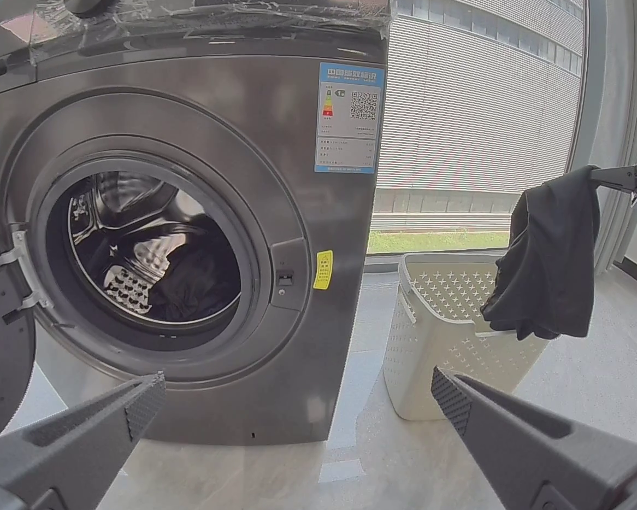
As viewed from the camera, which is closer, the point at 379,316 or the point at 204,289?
the point at 204,289

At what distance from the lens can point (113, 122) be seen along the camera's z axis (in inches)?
9.23

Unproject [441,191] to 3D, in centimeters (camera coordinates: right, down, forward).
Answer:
(56.9, -28.5, 124.2)

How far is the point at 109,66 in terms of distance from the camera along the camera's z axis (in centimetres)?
19.8

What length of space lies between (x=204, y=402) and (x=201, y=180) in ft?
1.314

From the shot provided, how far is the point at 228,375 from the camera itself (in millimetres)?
436

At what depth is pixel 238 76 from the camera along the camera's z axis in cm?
23.0

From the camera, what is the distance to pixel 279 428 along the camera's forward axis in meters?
0.530

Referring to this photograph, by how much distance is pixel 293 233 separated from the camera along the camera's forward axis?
32.7cm

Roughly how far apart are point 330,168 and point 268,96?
0.097 m

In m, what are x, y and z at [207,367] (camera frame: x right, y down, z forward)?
(-0.175, 0.183, 0.421)

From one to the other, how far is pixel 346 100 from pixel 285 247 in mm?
177

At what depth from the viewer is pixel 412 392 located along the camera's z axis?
0.608 m

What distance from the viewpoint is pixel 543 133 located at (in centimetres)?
118.2

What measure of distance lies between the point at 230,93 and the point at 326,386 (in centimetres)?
46.5

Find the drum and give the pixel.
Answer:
[117, 220]

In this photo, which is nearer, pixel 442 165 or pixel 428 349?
pixel 428 349

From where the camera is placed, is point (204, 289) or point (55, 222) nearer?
point (55, 222)
